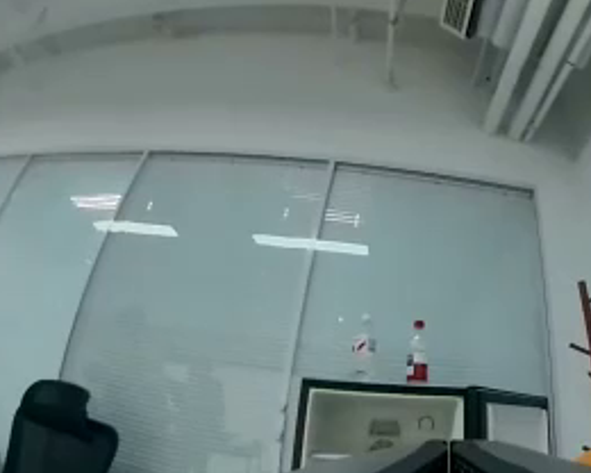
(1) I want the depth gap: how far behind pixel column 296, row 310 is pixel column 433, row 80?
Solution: 0.55m.
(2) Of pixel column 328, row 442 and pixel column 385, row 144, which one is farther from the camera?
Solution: Pixel column 385, row 144.
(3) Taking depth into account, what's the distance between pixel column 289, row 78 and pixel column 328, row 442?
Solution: 2.04m.
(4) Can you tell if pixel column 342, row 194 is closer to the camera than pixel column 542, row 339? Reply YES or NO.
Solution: NO.
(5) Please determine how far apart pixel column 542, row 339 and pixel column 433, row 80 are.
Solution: 1.69m.
